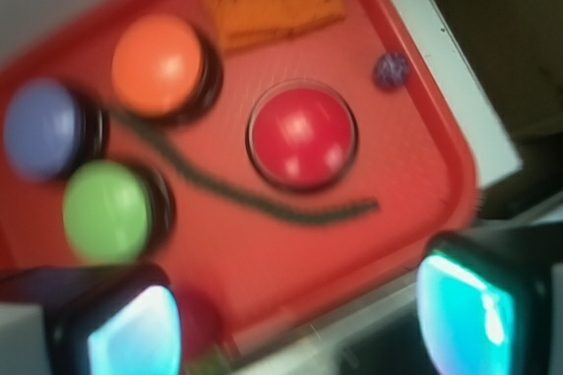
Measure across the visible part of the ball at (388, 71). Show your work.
Real size ≈ 2.6 cm
Endpoints: (373, 71), (408, 71)
Size in the image = 408 - 373 = 35 px
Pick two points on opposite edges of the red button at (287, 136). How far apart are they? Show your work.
Real size ≈ 8.1 cm
Endpoints: (248, 136), (356, 136)
Size in the image = 356 - 248 = 108 px
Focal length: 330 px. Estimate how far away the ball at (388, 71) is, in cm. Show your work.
Depth = focal length * real size / size in the image = 330 * 2.6 / 35 = 24.5 cm
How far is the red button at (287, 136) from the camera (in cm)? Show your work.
Depth = focal length * real size / size in the image = 330 * 8.1 / 108 = 24.8 cm
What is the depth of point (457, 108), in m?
0.27
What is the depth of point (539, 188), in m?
0.30
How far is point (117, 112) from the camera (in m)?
0.28
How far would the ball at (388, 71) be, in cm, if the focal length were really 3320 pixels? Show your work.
Depth = focal length * real size / size in the image = 3320 * 2.6 / 35 = 246.6 cm
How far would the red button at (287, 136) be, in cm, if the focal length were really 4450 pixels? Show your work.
Depth = focal length * real size / size in the image = 4450 * 8.1 / 108 = 333.8 cm
